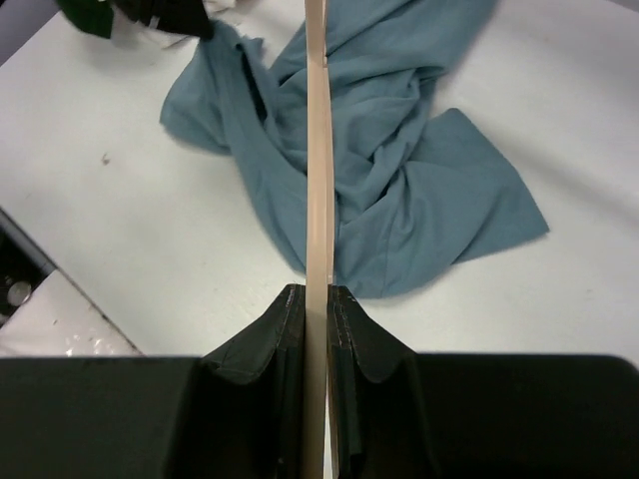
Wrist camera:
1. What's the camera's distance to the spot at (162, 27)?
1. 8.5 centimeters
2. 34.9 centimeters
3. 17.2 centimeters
2
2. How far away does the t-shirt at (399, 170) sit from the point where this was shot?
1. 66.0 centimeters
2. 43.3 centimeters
2
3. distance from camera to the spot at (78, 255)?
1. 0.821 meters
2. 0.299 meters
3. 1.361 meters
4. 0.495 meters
4
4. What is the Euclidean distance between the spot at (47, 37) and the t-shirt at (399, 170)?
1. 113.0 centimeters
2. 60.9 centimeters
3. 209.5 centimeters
2
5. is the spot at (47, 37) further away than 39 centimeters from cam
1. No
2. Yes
2
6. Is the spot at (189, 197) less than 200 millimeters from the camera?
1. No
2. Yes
1
